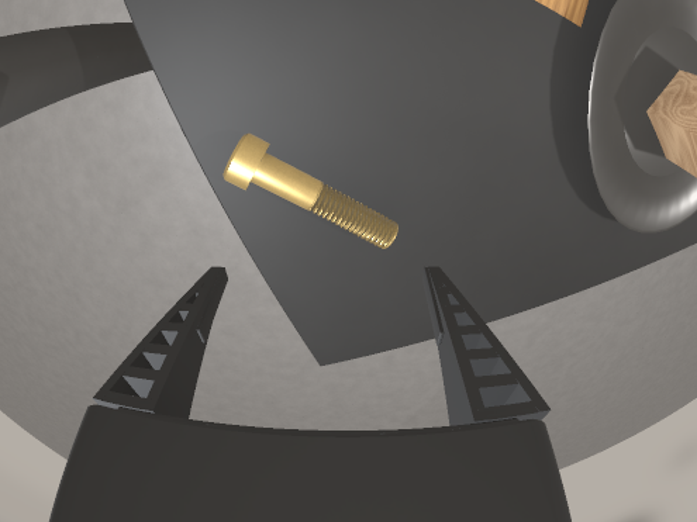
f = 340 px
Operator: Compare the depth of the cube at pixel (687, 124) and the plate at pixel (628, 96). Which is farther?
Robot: The plate.
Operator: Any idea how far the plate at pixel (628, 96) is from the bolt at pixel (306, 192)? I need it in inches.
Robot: 9.5 in.
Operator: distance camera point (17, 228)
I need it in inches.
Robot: 36.7 in.
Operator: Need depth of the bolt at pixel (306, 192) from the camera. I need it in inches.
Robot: 7.6 in.
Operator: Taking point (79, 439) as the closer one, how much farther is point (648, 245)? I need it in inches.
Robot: 8.2 in.
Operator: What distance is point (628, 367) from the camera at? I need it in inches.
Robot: 67.1 in.
